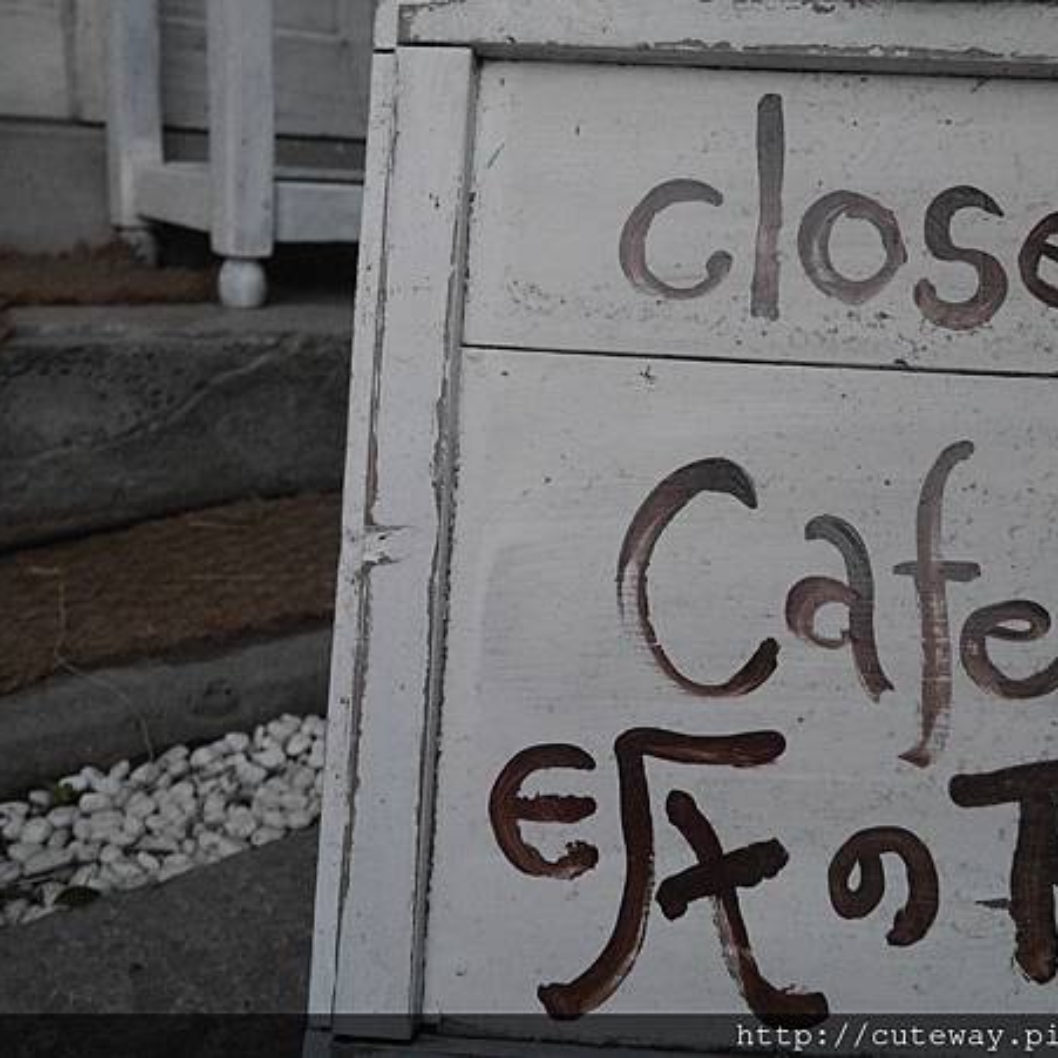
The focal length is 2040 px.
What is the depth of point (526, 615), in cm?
117.3
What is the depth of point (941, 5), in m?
1.17
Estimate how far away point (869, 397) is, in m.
1.17
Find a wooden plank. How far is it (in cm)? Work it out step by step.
Position in the image: (414, 536)
Edge pixels: (392, 1028), (435, 50)
Size in pixels = √((435 - 392)² + (1028 - 50)²) = 979 px
Actual size ≈ 56.0 cm
Depth = focal length · actual size / size in pixels = 2040 · 56.0 / 979 = 116.7 cm
